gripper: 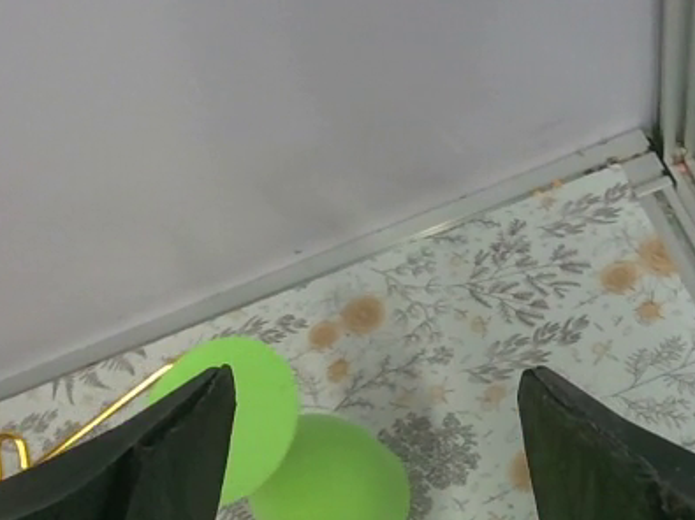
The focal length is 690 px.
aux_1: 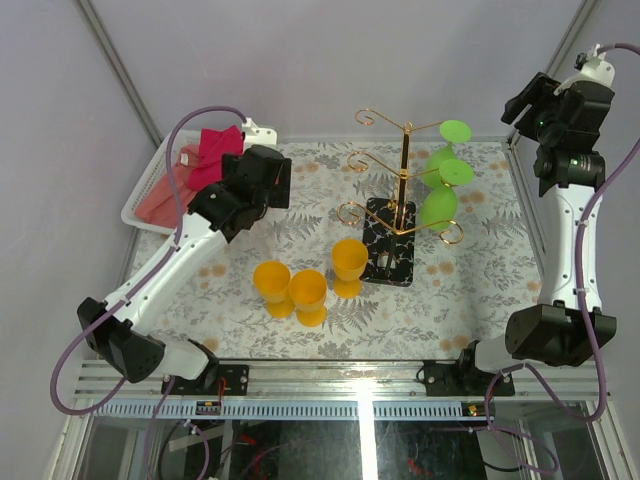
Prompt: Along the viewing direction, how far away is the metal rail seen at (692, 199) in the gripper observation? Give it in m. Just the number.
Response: 0.591

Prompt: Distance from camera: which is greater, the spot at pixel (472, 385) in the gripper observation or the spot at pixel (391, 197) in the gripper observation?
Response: spot at pixel (391, 197) in the gripper observation

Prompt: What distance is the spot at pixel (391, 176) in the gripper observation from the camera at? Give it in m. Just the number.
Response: 0.619

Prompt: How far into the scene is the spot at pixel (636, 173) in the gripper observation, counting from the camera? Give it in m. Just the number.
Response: 0.603

